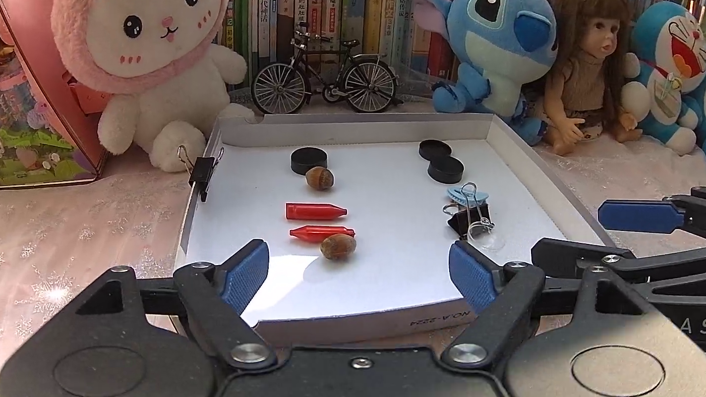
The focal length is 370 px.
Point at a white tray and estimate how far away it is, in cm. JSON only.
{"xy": [394, 288], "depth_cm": 23.2}
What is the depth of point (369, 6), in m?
0.469
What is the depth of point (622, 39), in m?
0.404
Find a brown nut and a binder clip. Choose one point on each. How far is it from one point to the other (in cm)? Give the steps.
Brown nut: at (339, 245), depth ≈ 24.1 cm
Binder clip: at (202, 171), depth ≈ 26.4 cm
Difference across the image ≈ 11.7 cm
Depth difference = 26.4 - 24.1 = 2.3 cm
Distance = √(difference across the image² + depth difference²) = √(11.7² + 2.3²) = 11.9 cm
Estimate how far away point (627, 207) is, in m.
0.177
